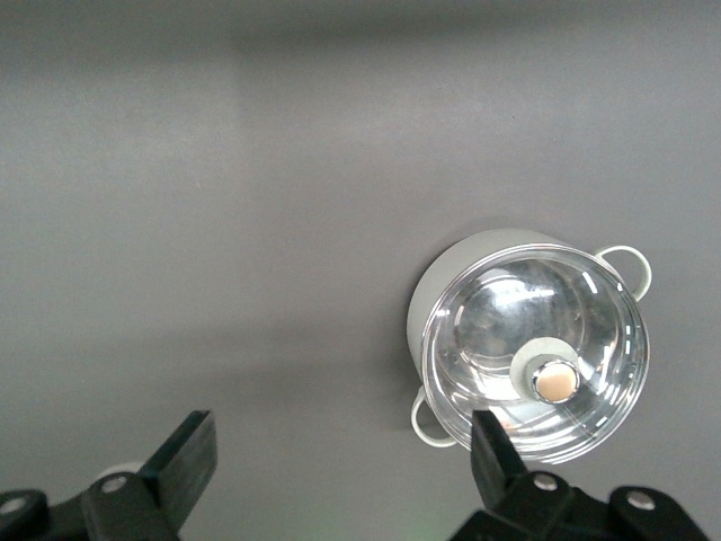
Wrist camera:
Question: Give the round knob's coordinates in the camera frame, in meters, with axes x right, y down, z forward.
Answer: (0.175, 0.102, 0.402)

